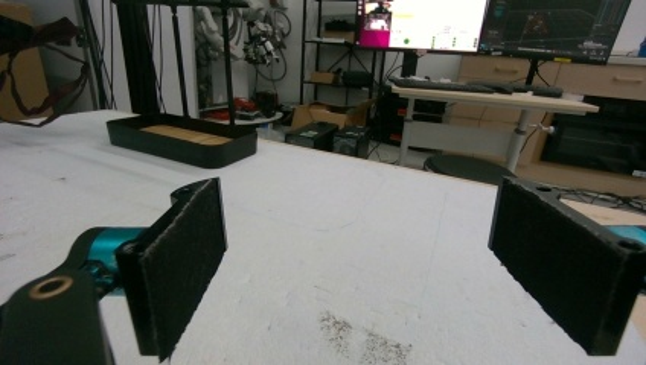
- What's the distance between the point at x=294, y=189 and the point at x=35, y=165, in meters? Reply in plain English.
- Going straight from the point at x=294, y=189 to the point at x=35, y=165 covers 0.30 m.
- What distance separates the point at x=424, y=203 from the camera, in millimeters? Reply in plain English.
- Looking through the camera, the point at x=424, y=203 is about 345 mm away.
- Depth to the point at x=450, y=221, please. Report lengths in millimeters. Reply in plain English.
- The point at x=450, y=221 sits 310 mm from the camera.
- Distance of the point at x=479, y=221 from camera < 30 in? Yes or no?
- yes
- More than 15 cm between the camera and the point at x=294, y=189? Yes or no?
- yes
